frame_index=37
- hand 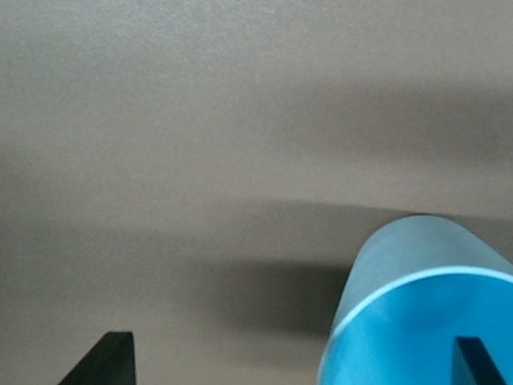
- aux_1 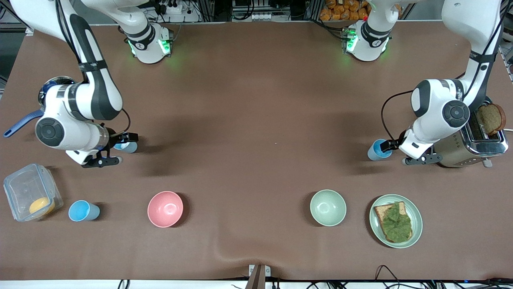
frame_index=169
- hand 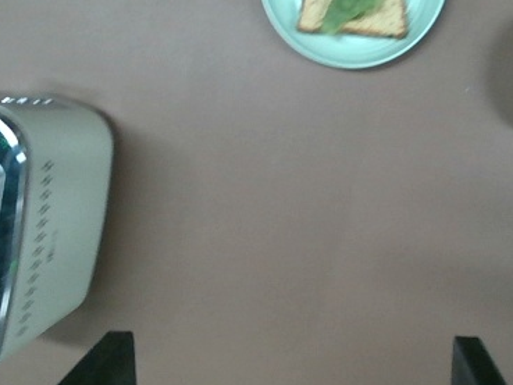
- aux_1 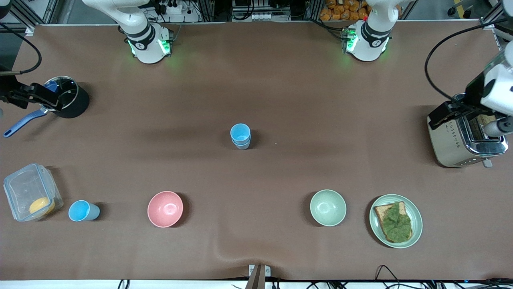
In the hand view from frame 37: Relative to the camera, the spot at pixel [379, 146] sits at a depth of 8.4 in.
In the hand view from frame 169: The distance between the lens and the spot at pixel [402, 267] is 23.9 in.
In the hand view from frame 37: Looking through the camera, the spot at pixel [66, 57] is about 8.9 in away.
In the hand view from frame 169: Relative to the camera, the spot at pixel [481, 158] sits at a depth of 22.4 in.
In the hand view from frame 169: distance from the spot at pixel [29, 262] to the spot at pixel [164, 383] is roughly 10.0 in
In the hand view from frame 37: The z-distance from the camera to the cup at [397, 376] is 8.0 in.
